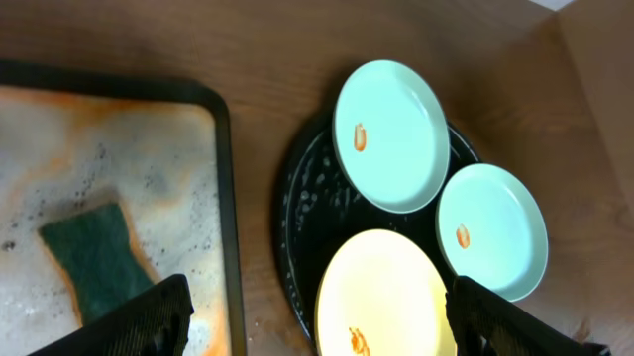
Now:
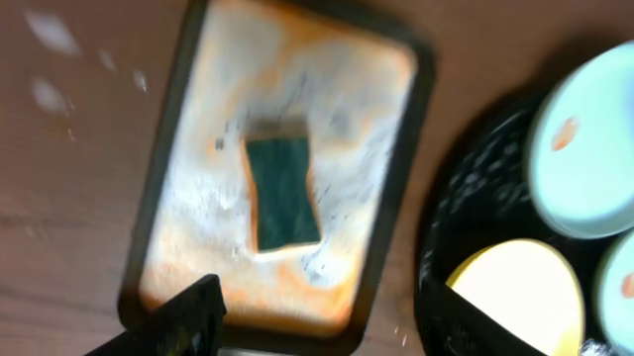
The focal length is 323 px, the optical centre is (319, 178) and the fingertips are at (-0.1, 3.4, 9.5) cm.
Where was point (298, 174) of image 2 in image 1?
[116, 241]
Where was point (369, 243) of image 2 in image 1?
[226, 288]
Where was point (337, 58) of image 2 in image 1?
[133, 126]
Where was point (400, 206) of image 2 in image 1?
[238, 239]
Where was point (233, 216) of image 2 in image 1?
[49, 320]
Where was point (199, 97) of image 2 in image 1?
out of view
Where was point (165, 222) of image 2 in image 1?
out of view
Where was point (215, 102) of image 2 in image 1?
out of view
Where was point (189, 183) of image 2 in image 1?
out of view
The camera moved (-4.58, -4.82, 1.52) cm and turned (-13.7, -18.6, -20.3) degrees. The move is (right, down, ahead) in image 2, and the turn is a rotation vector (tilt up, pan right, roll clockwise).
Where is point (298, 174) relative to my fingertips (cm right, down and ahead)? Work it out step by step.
Match in image 1: (116, 241)
Lens distortion: small
Corrected for the turn = (116, 241) rotated by (13.7, 18.6, 20.3) degrees = (244, 113)
Parallax in y = 113 − 174 = -61 px
Pixels from centre = 113 − 178 = -65 px
Depth = (focal length × move down − pixels from centre × move ahead) / parallax = (323 × (-4.82) − (-65) × 1.52) / (-61) = (-1556.86 − (-98.8)) / (-61) = -1458.06 / (-61) = 23.9 cm
Right of the camera = (x − centre x) × depth / focal length = (298 − 319) × 23.9 / 323 = -1.6 cm
Down from the camera = (y − centre y) × depth / focal length = (174 − 178) × 23.9 / 323 = -0.3 cm
From the fingertips = (right, down, depth) − fingertips = (-1.6, -0.3, 23.9) − (-0.1, 3.4, 9.5) = (-1.5, -3.7, 14.4) cm
If I closed now, would that point be between the fingertips? no
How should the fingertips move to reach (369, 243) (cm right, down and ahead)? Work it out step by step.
Match in image 1: (226, 288)
Lens distortion: small
Corrected for the turn = (226, 288) rotated by (13.7, 18.6, 20.3) degrees = (317, 187)
Parallax in y = 187 − 243 = -56 px
Pixels from centre = 187 − 178 = 9 px
Depth = (focal length × move down − pixels from centre × move ahead) / parallax = (323 × (-4.82) − 9 × 1.52) / (-56) = (-1556.86 − 13.68) / (-56) = -1570.54 / (-56) = 28.0 cm
Right of the camera = (x − centre x) × depth / focal length = (369 − 319) × 28.0 / 323 = 4.3 cm
Down from the camera = (y − centre y) × depth / focal length = (243 − 178) × 28.0 / 323 = 5.6 cm
From the fingertips = (right, down, depth) − fingertips = (4.3, 5.6, 28.0) − (-0.1, 3.4, 9.5) = (4.4, 2.2, 18.5) cm
If I closed now, would that point be between the fingertips? no
